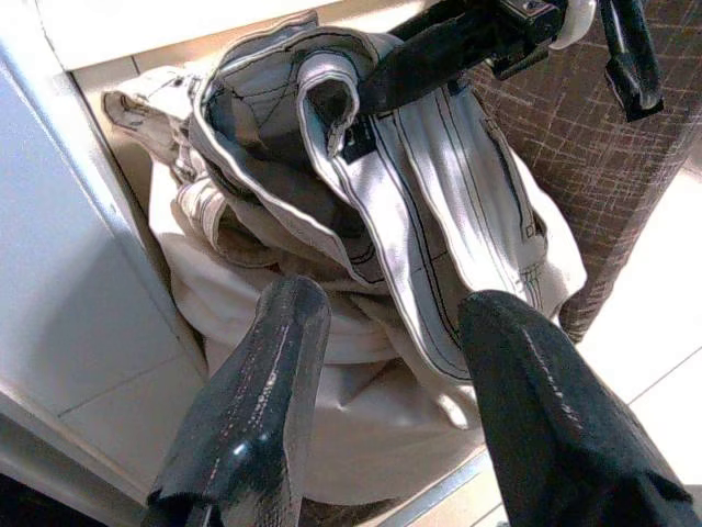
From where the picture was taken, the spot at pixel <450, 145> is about 25.9cm away.
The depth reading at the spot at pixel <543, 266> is 30.8cm.
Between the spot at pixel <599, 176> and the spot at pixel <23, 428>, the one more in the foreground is the spot at pixel <23, 428>.
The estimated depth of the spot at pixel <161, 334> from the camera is 40.9cm.
